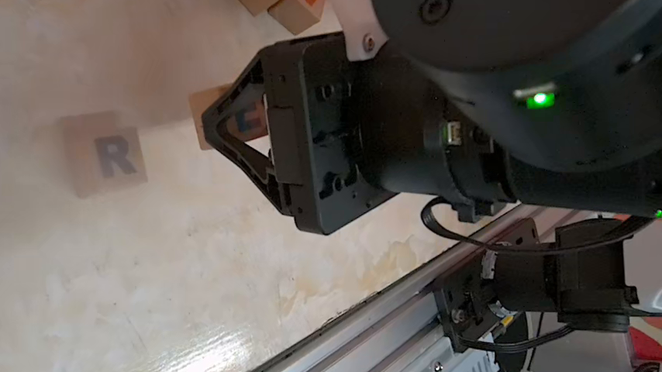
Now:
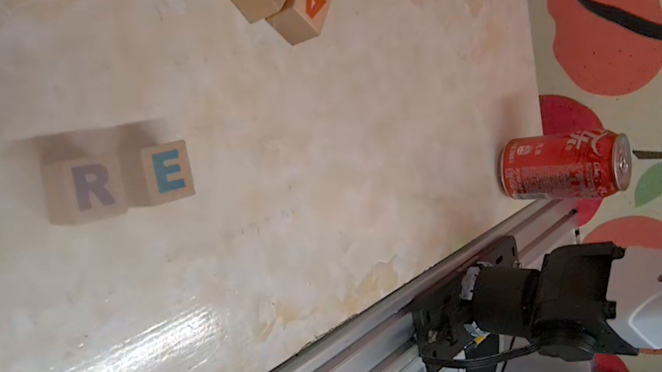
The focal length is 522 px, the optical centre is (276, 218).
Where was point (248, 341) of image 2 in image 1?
[270, 315]
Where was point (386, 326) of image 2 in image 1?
[409, 305]
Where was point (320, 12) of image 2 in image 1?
[319, 0]
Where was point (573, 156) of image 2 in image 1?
hidden
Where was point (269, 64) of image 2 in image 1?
hidden
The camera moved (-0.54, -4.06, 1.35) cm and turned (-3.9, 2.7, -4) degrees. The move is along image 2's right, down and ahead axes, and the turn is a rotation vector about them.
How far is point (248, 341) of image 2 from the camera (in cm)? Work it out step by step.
Same point in image 1: (270, 315)
Lens distortion: small, but non-square pixels can throw off triangulation
Estimated depth ≈ 35.0 cm
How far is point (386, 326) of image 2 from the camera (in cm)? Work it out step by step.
Same point in image 1: (409, 305)
Lens distortion: small, but non-square pixels can throw off triangulation
Estimated depth ≈ 45.1 cm
